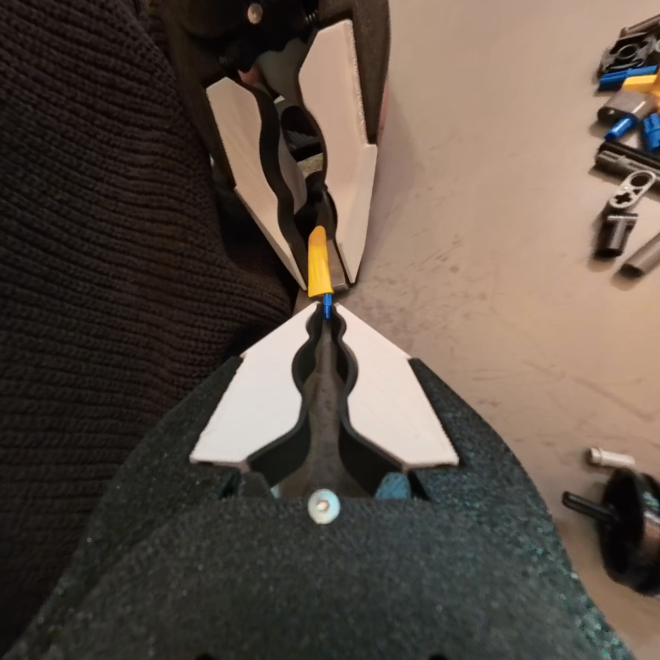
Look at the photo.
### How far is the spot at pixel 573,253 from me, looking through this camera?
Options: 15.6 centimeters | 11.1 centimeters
11.1 centimeters

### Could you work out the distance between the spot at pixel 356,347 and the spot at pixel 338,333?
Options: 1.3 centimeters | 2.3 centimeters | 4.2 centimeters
2.3 centimeters

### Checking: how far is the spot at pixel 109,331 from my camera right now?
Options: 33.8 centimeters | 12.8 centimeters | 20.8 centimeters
12.8 centimeters

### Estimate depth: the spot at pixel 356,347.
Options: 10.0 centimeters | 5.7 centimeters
10.0 centimeters

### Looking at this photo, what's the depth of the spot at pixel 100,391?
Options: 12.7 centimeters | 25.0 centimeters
12.7 centimeters

